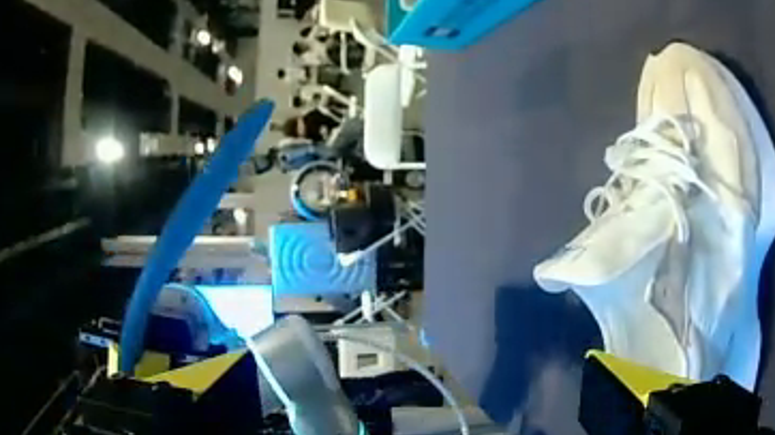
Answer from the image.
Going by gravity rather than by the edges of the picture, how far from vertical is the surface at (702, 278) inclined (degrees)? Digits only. 4
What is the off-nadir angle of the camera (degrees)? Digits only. 78
